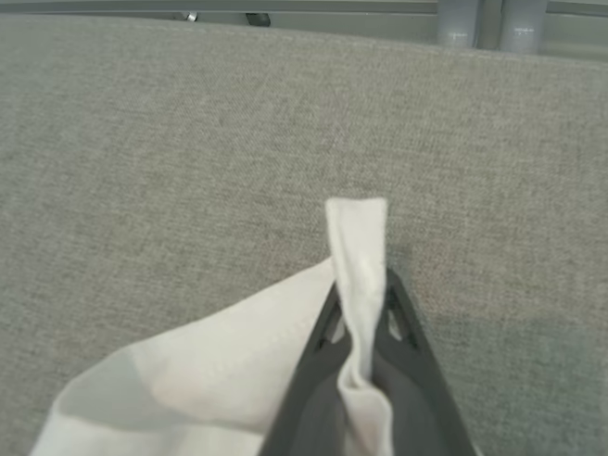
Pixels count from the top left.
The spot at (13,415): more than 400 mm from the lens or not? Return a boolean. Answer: false
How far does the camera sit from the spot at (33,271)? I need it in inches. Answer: 6.8
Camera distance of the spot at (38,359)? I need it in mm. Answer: 162
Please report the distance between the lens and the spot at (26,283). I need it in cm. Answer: 17.3
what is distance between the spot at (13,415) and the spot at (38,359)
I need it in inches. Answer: 0.8
